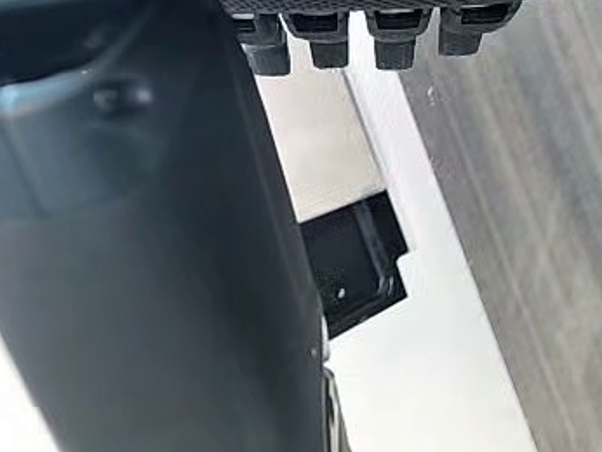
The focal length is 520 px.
Q: Of the surface at (474, 106) and the surface at (159, 298), which has the smaller depth?
A: The surface at (159, 298).
Q: Which object has the greater depth, the surface at (160, 212) or the surface at (317, 383)?
A: The surface at (317, 383).
Q: Please compute the straight-line distance between the surface at (317, 383) and the surface at (575, 16).
A: Around 32.5 inches.
Q: Give the depth of the surface at (575, 16) relative to the camera.
A: Around 28.0 inches.
